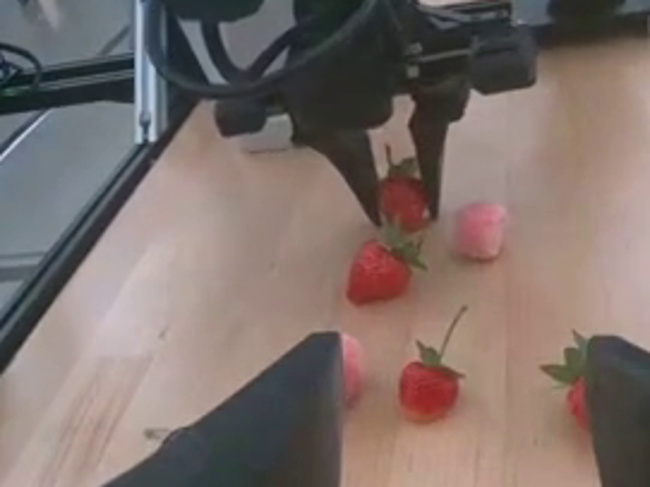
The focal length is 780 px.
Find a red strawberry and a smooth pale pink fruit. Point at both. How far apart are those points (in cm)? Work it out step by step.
Red strawberry: pixel (384, 265), depth ≈ 41.4 cm
Smooth pale pink fruit: pixel (485, 217), depth ≈ 43.0 cm
Difference in the image plane ≈ 6.1 cm
Depth difference = 43.0 - 41.4 = 1.6 cm
Total distance = sqrt(difference in the image plane^2 + depth difference^2) = sqrt(6.1^2 + 1.6^2) = 6.3 cm
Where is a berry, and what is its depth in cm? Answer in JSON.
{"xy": [564, 373], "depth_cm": 33.0}
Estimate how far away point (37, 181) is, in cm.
282.1
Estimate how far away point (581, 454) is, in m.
0.317
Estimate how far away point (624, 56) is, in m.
0.623
